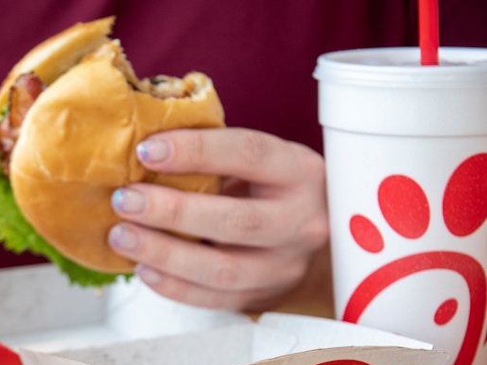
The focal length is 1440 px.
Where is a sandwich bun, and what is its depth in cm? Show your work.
Location: (94, 138)
Edges: (58, 249), (113, 18)
Apparent span = √((113 - 58)² + (249 - 18)²) = 237 px
True span ≈ 9.4 cm
Distance from the camera = focal length × true span / apparent span = 1440 × 9.4 / 237 = 57.1 cm
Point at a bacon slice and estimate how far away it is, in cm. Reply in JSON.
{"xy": [14, 117], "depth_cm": 59.2}
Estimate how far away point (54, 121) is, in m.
0.562
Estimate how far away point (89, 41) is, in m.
0.606
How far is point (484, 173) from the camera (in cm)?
50.3
